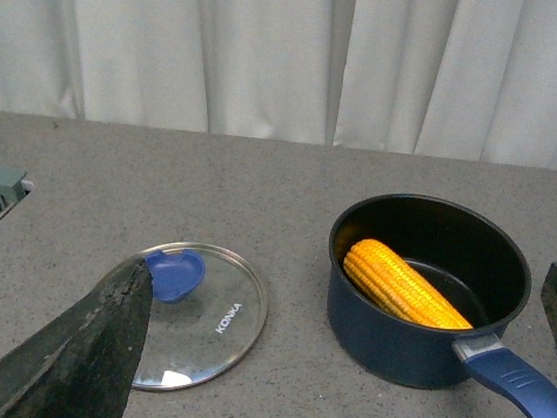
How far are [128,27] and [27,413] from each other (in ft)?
2.236

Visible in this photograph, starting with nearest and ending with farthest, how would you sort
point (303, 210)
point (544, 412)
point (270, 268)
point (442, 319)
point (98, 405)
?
point (98, 405), point (544, 412), point (442, 319), point (270, 268), point (303, 210)

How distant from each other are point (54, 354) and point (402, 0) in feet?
2.002

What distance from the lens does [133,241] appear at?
1.733 ft

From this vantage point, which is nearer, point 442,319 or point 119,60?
point 442,319

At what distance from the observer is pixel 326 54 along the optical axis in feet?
2.086

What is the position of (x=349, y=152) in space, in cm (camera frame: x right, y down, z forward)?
(10.8, -8.6, 70.5)

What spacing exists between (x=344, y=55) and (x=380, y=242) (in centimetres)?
30.9

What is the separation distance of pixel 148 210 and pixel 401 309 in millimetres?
328

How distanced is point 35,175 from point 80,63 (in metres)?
0.192

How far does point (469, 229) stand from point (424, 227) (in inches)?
1.74

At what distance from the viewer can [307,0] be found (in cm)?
59.3

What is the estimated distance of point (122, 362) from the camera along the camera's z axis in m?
0.088

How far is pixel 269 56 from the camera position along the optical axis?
65.2 cm

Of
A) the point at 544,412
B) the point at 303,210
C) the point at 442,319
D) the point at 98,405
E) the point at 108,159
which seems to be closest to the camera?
the point at 98,405

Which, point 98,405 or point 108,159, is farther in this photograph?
point 108,159

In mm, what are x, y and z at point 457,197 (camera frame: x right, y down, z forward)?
(241, -15, 619)

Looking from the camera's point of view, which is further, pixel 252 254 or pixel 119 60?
pixel 119 60

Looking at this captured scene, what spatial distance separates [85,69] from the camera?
707 mm

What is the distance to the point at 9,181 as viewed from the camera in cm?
60.8

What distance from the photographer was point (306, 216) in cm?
57.3

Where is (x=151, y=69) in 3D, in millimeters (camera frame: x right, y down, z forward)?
(-187, -205, 689)

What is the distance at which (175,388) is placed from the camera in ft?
1.244
